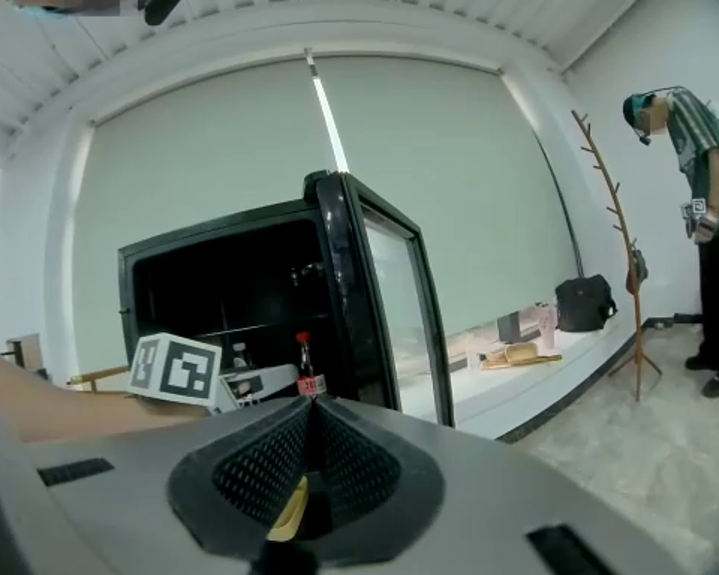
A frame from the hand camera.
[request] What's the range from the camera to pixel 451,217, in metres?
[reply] 1.179 m
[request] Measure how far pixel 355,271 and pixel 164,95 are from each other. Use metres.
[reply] 1.899 m
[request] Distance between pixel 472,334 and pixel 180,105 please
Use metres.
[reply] 2.230 m
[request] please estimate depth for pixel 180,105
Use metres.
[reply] 0.894 m
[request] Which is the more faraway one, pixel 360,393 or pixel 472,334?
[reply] pixel 472,334
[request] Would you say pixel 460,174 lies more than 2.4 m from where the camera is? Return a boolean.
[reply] false
